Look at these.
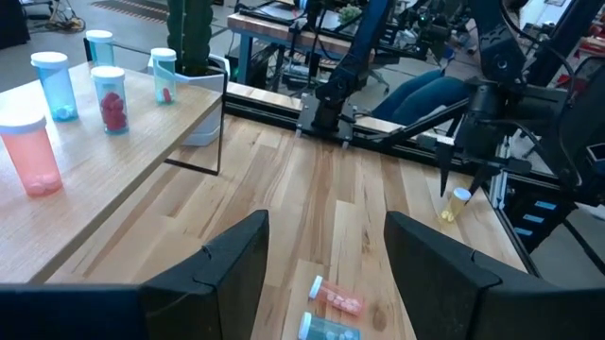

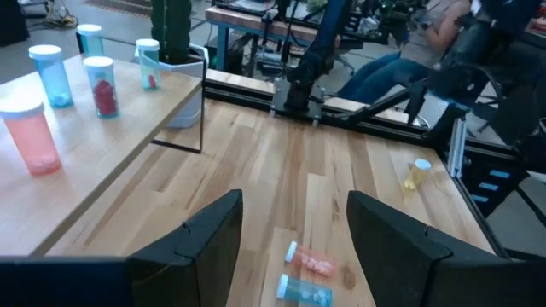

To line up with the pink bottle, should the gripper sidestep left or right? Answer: Left.
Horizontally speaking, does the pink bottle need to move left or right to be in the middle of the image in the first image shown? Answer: Right.
